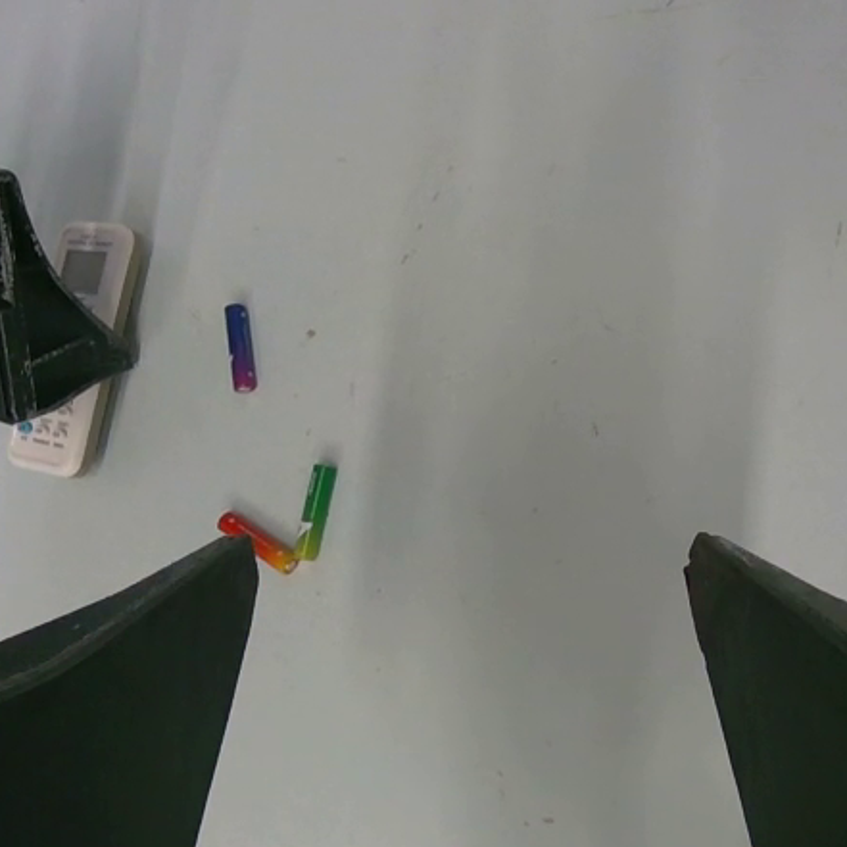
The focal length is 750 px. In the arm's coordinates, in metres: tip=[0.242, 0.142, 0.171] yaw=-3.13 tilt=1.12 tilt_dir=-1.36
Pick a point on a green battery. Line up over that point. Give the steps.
Green battery: pixel (323, 475)
Where the gripper would land: (620, 580)
Error right in the image ≈ -0.128 m
Error up in the image ≈ 0.047 m
Image right, in the arm's axes = (cos(yaw), sin(yaw)) = (cos(-3.13), sin(-3.13)) = (-1.000, -0.012)
Image up, in the arm's axes = (-sin(yaw), cos(yaw)) = (0.012, -1.000)
Move = error right × image right + error up × image up = -0.128 × (-1.000, -0.012) + 0.047 × (0.012, -1.000) = (0.129, -0.045) m
New position = tip + move = (0.242, 0.142) + (0.129, -0.045) = (0.371, 0.097) m
Distance to move = √(0.129² + (-0.045)²) = 0.137 m
Already lined up (within 0.02 m)? 0.137 ≥ 0.02, so no
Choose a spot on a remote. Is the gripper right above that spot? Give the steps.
Remote: pixel (54, 442)
Where the gripper would land: (620, 580)
Error right in the image ≈ -0.274 m
Error up in the image ≈ 0.071 m
Image right, in the arm's axes = (cos(yaw), sin(yaw)) = (cos(-3.13), sin(-3.13)) = (-1.000, -0.012)
Image up, in the arm's axes = (-sin(yaw), cos(yaw)) = (0.012, -1.000)
Move = error right × image right + error up × image up = -0.274 × (-1.000, -0.012) + 0.071 × (0.012, -1.000) = (0.275, -0.068) m
New position = tip + move = (0.242, 0.142) + (0.275, -0.068) = (0.517, 0.074) m
Distance to move = √(0.275² + (-0.068)²) = 0.283 m
Lined up (within 0.02 m)? 0.283 ≥ 0.02, so no
